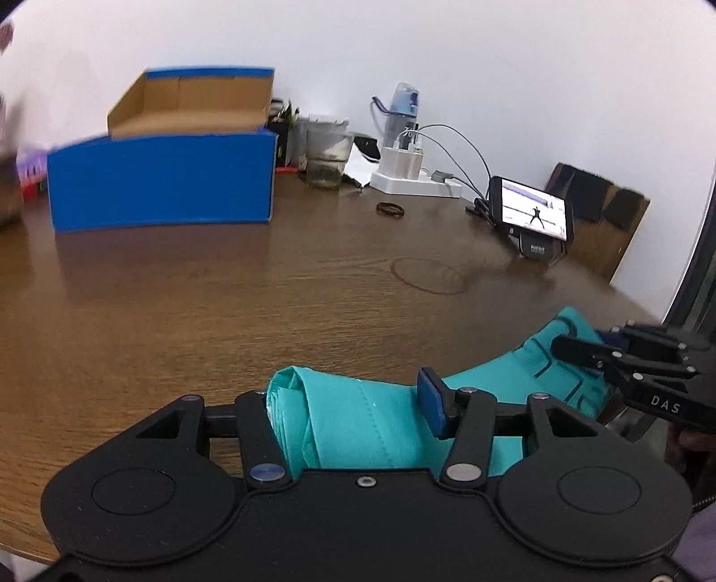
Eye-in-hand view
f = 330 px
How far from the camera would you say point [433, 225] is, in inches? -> Looks like 19.2 in.
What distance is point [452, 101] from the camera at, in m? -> That's 0.803 m.
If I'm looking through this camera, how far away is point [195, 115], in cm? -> 52.6 cm or so.
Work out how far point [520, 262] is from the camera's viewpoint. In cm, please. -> It's 42.4 cm away.
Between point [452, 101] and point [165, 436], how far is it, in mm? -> Straight line: 975 mm.
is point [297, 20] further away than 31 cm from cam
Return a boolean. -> True
